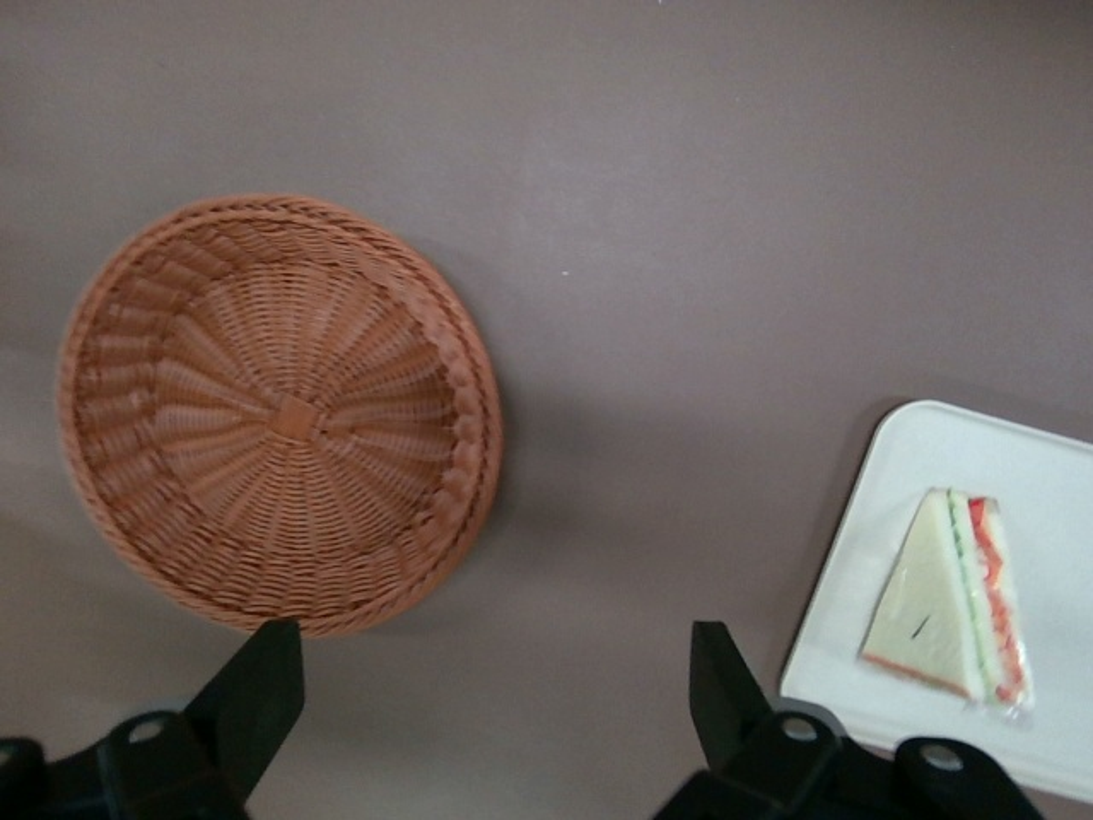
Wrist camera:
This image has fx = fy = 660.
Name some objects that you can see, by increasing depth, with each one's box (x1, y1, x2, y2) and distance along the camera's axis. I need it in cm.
sandwich: [861, 489, 1032, 709], 42.4 cm
round wicker basket: [60, 195, 502, 636], 46.8 cm
white tray: [782, 401, 1093, 801], 47.3 cm

